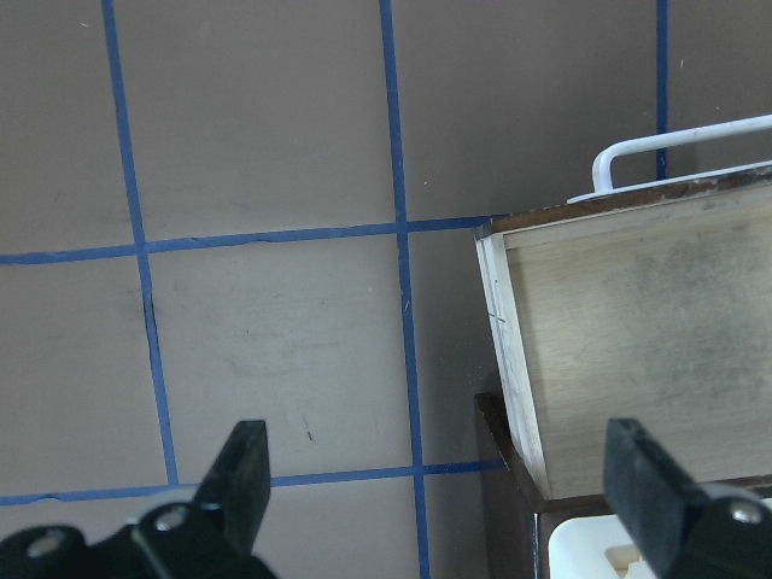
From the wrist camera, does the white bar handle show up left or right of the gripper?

right

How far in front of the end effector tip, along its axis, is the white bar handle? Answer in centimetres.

approximately 24.2 centimetres

